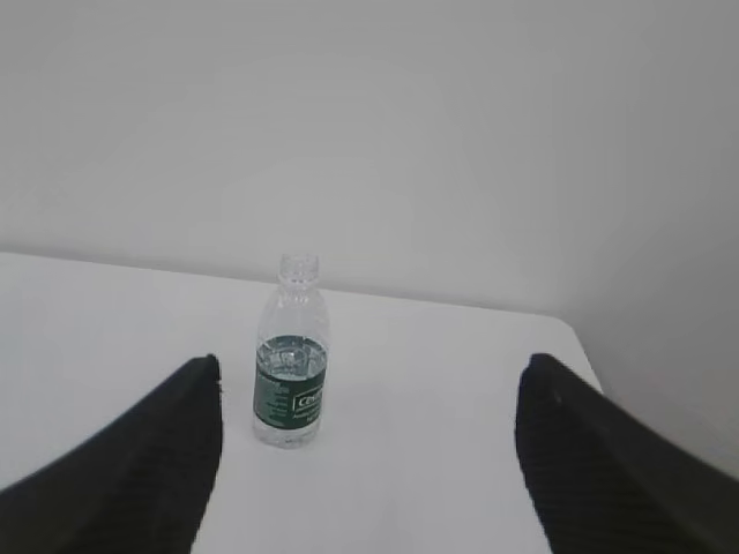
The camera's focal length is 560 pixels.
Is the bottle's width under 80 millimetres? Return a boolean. True
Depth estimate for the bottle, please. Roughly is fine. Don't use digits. Four hundred forty-six millimetres.
